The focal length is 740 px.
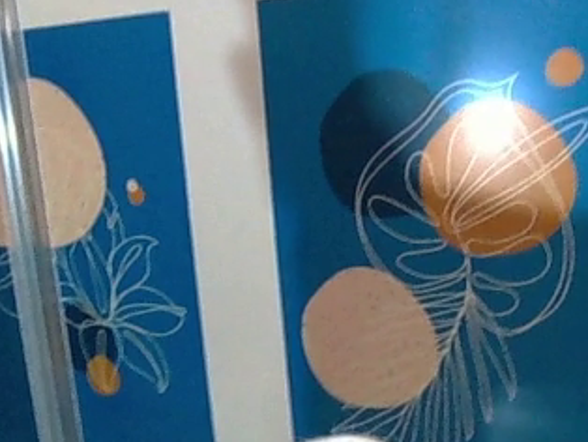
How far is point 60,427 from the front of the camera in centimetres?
110.9

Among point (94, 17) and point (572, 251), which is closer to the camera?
point (572, 251)

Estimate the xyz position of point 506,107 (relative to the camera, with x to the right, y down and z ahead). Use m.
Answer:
(0.208, -0.111, 0.703)

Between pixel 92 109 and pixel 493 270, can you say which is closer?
pixel 493 270

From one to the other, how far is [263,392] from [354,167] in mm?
318

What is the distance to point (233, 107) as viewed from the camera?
870 mm

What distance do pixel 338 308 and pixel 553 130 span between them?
1.040 ft

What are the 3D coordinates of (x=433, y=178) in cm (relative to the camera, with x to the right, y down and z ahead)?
(14.5, -4.4, 75.6)

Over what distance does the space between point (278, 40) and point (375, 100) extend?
135mm

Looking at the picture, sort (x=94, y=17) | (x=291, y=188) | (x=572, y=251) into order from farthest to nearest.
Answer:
(x=94, y=17), (x=291, y=188), (x=572, y=251)

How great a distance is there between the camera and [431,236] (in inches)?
30.27

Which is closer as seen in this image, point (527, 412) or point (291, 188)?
point (527, 412)

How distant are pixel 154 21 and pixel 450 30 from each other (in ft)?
1.226

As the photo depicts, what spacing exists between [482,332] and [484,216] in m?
0.125

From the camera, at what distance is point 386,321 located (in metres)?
0.817

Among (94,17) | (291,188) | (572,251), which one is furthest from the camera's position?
(94,17)

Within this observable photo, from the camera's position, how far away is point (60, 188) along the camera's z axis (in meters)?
1.039

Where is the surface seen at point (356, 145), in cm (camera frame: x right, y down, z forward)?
(6.9, -8.2, 79.6)

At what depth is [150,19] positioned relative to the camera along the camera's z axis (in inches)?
35.83

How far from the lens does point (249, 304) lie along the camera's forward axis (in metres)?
0.911

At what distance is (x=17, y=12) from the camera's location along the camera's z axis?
1.020 metres

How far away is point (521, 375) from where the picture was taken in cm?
74.4

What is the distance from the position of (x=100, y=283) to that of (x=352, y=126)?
0.448 m
